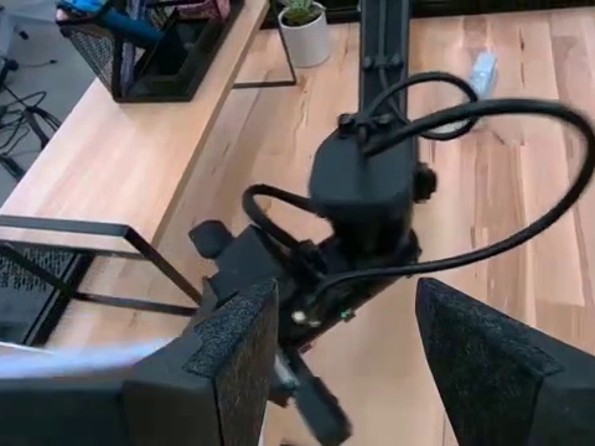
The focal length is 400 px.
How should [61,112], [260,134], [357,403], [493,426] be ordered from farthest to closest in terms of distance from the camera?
[61,112]
[260,134]
[357,403]
[493,426]

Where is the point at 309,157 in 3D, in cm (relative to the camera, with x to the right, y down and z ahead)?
(1.7, -9.0, 56.0)

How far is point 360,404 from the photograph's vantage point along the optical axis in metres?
0.372

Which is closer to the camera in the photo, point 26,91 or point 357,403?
point 357,403

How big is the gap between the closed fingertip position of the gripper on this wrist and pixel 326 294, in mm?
148

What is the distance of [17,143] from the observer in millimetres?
2081

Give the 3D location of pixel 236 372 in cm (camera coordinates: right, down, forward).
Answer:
(-1.0, 2.5, 6.7)

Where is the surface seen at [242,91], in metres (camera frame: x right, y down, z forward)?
(-0.092, -0.222, 0.681)

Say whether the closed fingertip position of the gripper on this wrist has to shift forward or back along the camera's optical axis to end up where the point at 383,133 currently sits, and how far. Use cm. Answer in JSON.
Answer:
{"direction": "forward", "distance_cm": 12.8}

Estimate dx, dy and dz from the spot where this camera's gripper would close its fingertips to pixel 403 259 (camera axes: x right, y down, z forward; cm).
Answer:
(5.9, 0.5, 16.6)

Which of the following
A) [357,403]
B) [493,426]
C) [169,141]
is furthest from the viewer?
[169,141]

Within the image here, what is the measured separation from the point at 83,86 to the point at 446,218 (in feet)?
7.715

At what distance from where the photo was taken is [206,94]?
449 mm

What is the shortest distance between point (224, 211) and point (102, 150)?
0.544ft

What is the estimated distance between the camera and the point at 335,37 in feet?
2.303

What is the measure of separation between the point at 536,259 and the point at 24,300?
60.7 cm

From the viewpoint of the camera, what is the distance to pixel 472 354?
2.95 inches

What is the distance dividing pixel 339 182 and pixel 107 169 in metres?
0.293

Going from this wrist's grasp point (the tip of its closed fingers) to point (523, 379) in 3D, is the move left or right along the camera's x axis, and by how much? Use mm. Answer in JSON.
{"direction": "right", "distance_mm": 20}

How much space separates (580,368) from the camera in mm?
58

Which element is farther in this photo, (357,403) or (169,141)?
(169,141)

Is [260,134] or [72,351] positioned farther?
[260,134]

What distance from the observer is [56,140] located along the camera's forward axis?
467 millimetres

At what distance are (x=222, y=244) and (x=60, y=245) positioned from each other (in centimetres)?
16.8

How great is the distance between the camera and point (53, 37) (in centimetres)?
265.0

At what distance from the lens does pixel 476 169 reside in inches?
19.08

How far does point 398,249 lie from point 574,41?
0.529m
